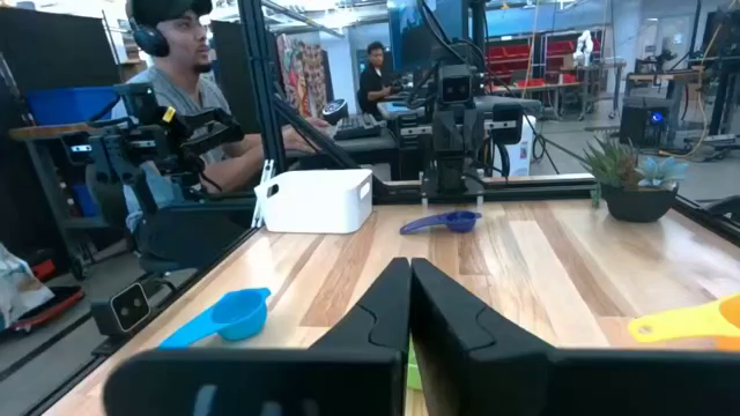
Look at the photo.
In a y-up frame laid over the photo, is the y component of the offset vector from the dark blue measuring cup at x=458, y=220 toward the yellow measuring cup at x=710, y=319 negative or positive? negative
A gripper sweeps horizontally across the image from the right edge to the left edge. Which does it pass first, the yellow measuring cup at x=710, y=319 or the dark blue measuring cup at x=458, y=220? the yellow measuring cup
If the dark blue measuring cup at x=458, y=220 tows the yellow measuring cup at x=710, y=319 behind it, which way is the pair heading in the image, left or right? left
